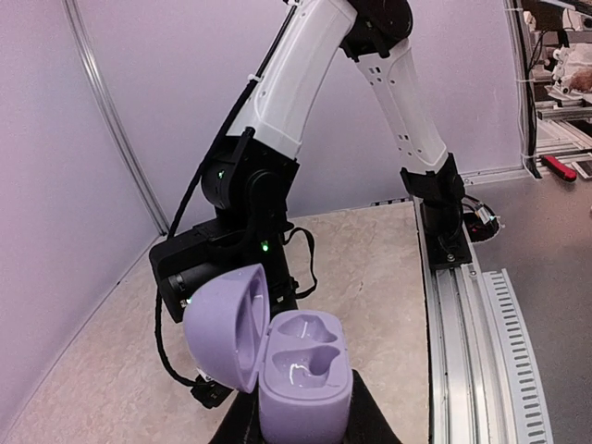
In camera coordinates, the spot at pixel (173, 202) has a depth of 92.2 cm.
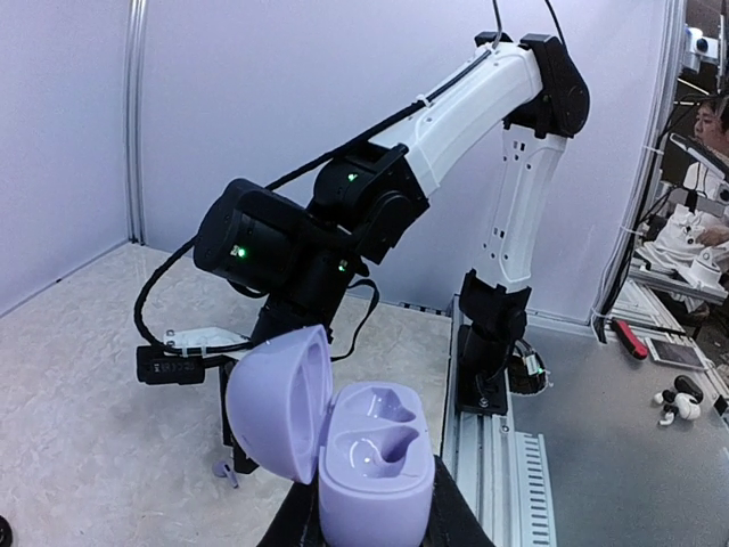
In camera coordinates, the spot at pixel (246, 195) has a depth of 25.5 cm.
